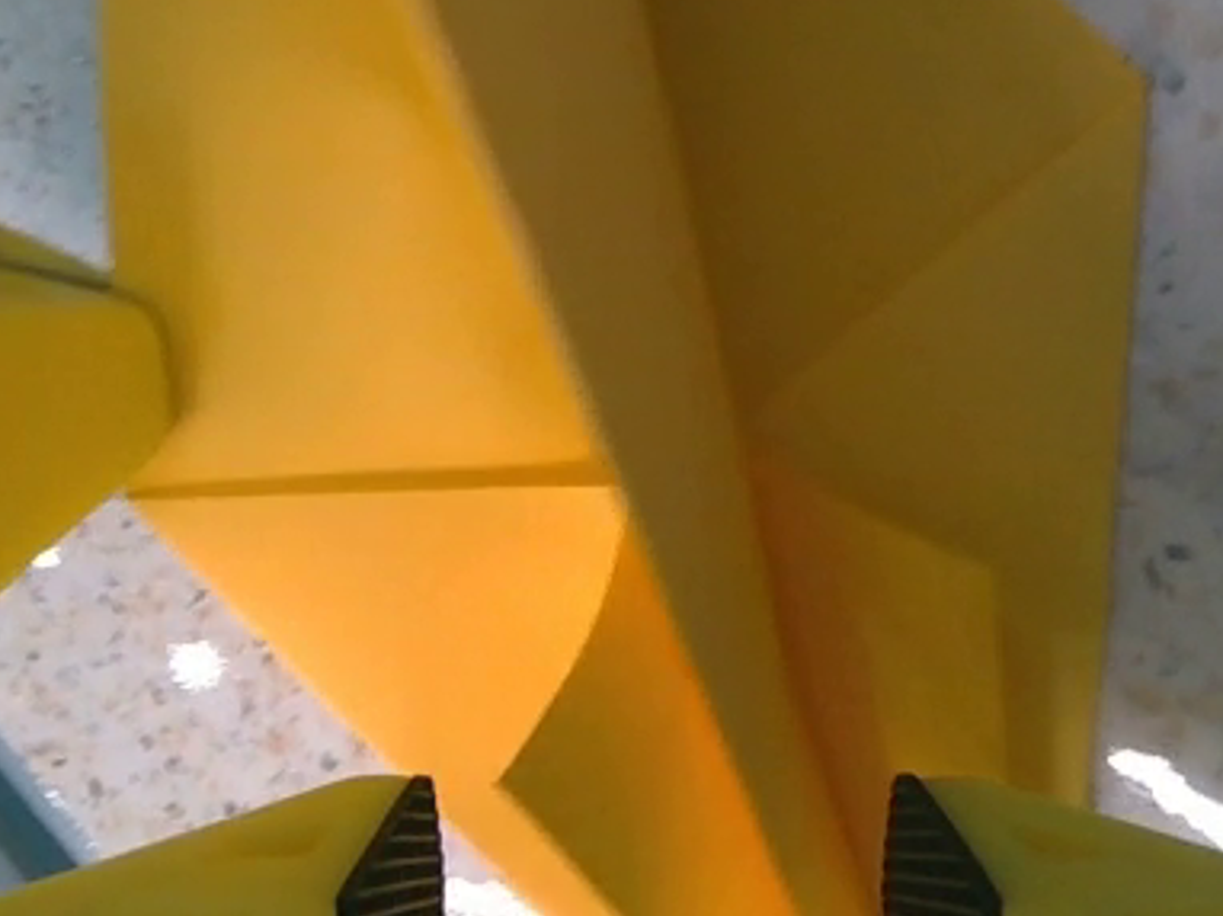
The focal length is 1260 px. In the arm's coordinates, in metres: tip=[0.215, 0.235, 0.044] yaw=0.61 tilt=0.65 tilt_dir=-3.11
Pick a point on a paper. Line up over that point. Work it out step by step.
Paper: pixel (417, 232)
Where the gripper would land: (859, 683)
Error right in the image ≈ -0.037 m
Error up in the image ≈ 0.044 m
Image right, in the arm's axes = (cos(yaw), sin(yaw)) = (cos(0.61), sin(0.61)) = (0.820, 0.573)
Image up, in the arm's axes = (-sin(yaw), cos(yaw)) = (-0.573, 0.820)
Move = error right × image right + error up × image up = -0.037 × (0.820, 0.573) + 0.044 × (-0.573, 0.820) = (-0.056, 0.015) m
New position = tip + move = (0.215, 0.235) + (-0.056, 0.015) = (0.159, 0.250) m
Distance to move = √((-0.056)² + 0.015²) = 0.058 m
Lined up before the move (within 0.02 m)? 0.058 ≥ 0.02, so no
